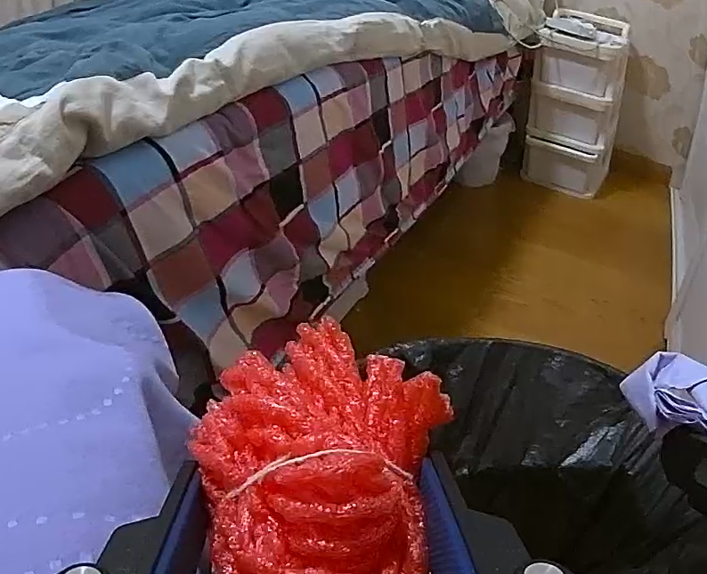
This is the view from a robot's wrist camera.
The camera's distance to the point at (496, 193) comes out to 169.2 cm.
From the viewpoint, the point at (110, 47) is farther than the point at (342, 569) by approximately 42.9 cm.
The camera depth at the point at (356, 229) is 86.2 cm.
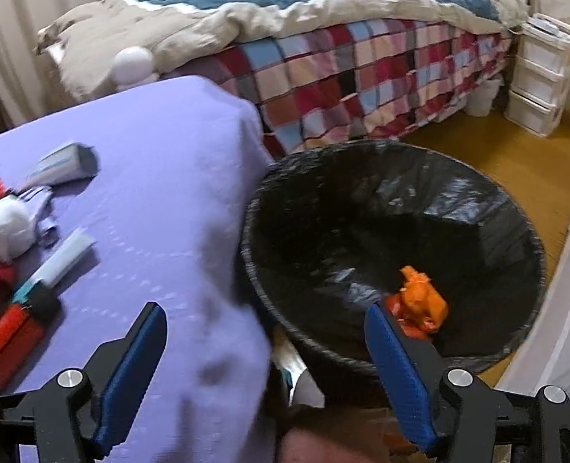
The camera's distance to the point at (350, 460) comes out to 22.9 cm.
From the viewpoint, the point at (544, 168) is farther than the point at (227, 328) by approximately 102.0 cm.
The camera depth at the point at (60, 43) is 81.7 cm.
